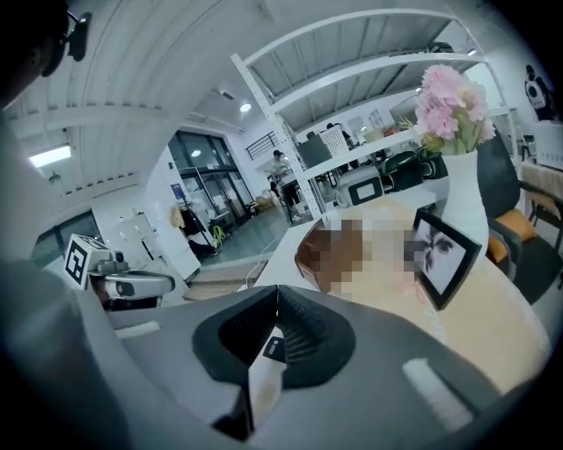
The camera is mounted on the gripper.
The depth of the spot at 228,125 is 4.9 m.
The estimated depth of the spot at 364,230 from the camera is 0.4 m.
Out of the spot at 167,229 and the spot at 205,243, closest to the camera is the spot at 167,229.
